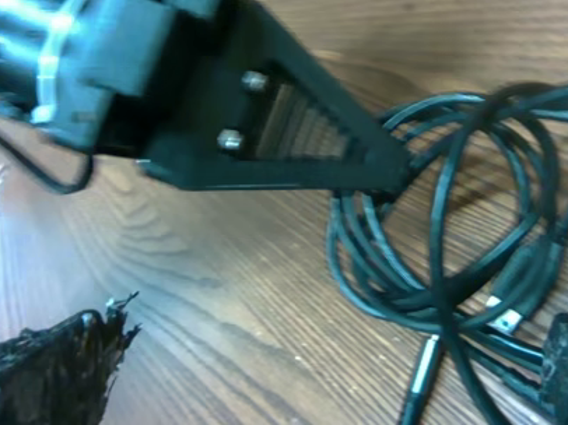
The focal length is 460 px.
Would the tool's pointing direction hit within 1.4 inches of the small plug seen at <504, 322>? no
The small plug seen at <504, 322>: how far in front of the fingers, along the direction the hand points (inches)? Along the tool axis, the small plug seen at <504, 322> sits beyond the tool tip by 2.2 inches.
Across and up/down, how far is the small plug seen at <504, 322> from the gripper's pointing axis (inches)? The alignment correction needed for the small plug seen at <504, 322> in the gripper's own frame is 2.4 inches to the right and 1.8 inches down.
